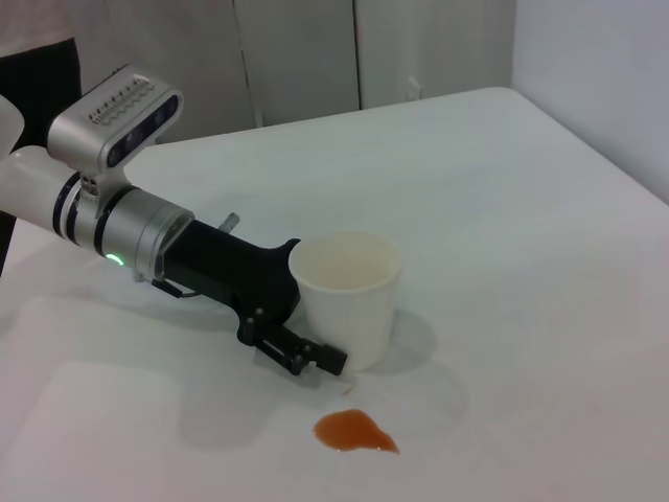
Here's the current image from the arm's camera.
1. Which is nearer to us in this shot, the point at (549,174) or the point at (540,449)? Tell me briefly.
The point at (540,449) sits closer.
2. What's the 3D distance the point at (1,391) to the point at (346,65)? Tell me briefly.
approx 128.7 centimetres
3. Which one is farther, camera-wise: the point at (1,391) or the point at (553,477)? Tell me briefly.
It would be the point at (1,391).
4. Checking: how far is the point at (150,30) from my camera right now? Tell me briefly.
Its depth is about 142.7 centimetres.
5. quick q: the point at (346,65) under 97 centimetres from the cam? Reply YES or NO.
NO
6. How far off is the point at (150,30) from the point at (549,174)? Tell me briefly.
Just about 107.1 centimetres.
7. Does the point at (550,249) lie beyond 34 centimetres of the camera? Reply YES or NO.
YES
